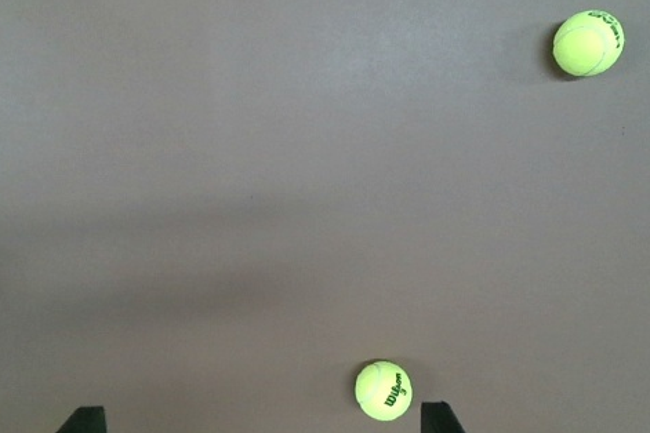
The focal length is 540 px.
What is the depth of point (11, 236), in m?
0.656
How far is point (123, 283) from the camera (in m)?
0.664
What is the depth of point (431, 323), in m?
0.664
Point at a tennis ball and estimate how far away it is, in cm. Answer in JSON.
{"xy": [589, 42], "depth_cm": 55.0}
